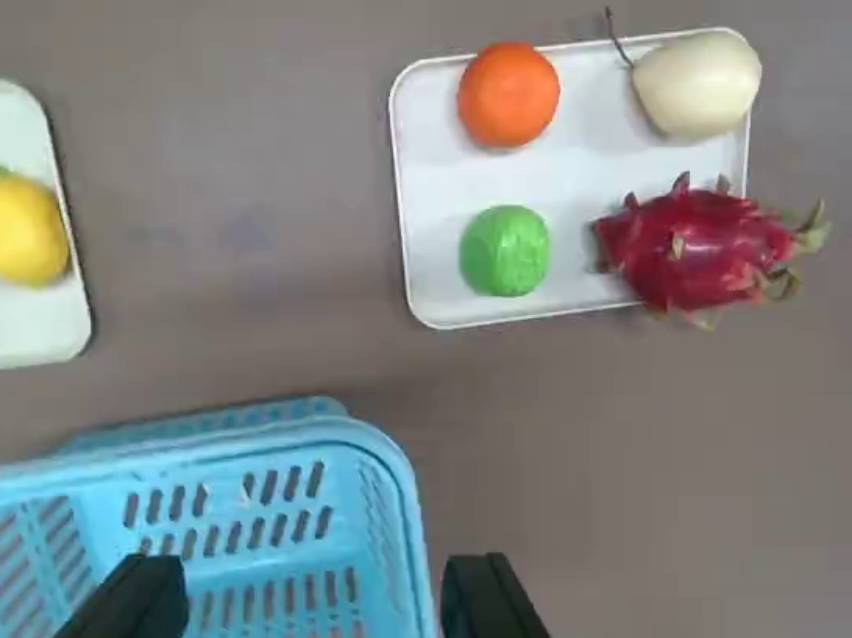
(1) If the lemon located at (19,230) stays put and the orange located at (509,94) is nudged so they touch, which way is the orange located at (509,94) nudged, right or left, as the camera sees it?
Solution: left
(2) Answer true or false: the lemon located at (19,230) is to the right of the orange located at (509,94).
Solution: false
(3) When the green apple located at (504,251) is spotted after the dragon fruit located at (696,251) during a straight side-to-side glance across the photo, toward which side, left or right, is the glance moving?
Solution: left
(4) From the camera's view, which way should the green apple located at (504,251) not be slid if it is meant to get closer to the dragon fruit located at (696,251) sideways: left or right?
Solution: left
